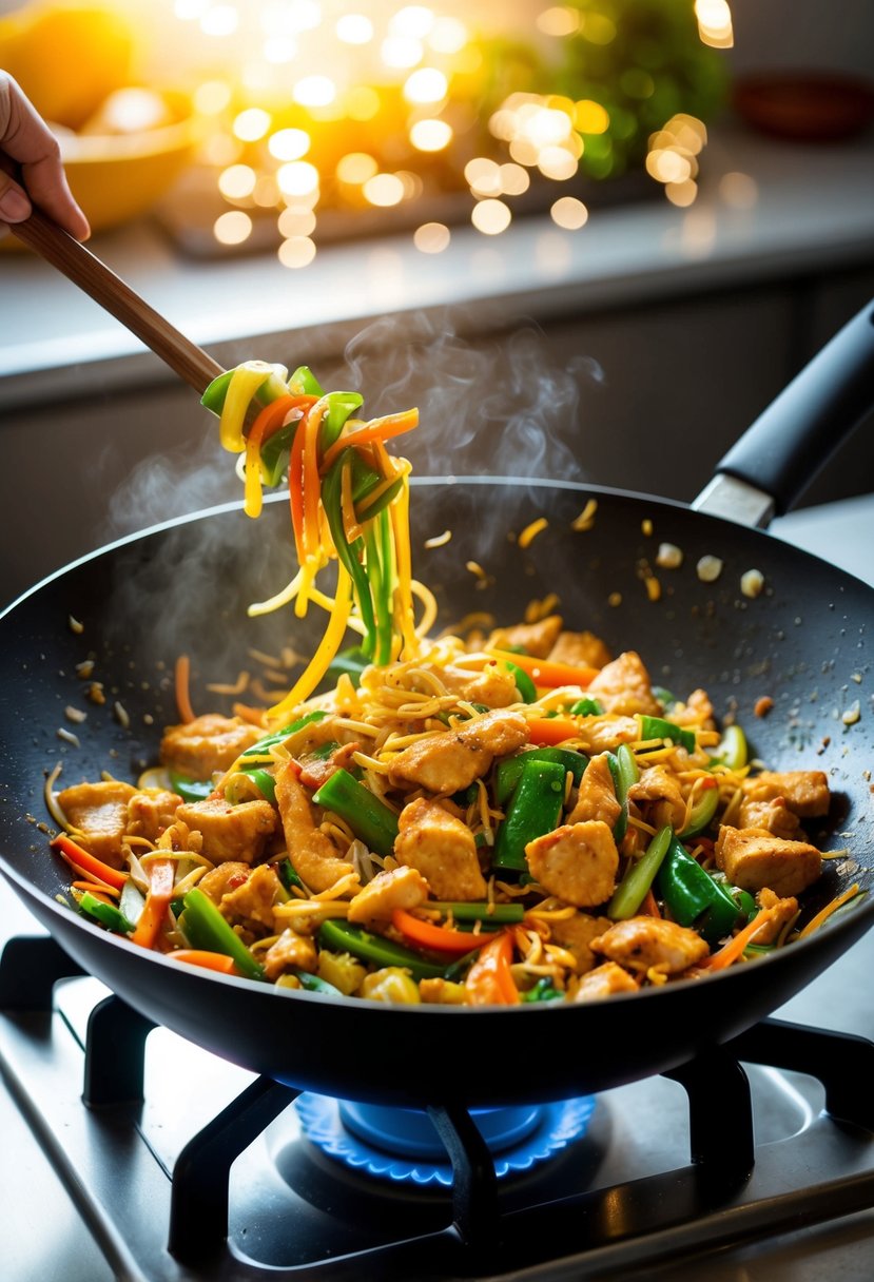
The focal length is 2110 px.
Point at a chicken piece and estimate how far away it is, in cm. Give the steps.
Location: (459, 753)
Endpoints: (391, 781), (527, 723)
Span in pixels = √((527 − 391)² + (781 − 723)²) = 148 px
Real span ≈ 5.2 cm
Distance = focal length × real span / span in pixels = 2110 × 5.2 / 148 = 74.1 cm
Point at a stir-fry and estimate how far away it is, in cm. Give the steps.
Location: (438, 787)
Endpoints: (180, 696), (828, 914)
Span in pixels = √((828 − 180)² + (914 − 696)²) = 684 px
Real span ≈ 24.2 cm
Distance = focal length × real span / span in pixels = 2110 × 24.2 / 684 = 74.7 cm
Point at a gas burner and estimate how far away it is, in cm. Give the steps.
Location: (423, 1146)
Endpoints: (308, 1135), (584, 1131)
Span in pixels = √((584 − 308)² + (1135 − 1131)²) = 276 px
Real span ≈ 9.2 cm
Distance = focal length × real span / span in pixels = 2110 × 9.2 / 276 = 70.3 cm
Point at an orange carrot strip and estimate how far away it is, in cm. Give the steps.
Location: (547, 669)
Endpoints: (488, 653), (593, 680)
Span in pixels = √((593 − 488)² + (680 − 653)²) = 108 px
Real span ≈ 4.4 cm
Distance = focal length × real span / span in pixels = 2110 × 4.4 / 108 = 86.0 cm
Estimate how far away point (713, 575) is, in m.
0.868
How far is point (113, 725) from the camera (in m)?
0.828
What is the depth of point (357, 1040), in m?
0.595
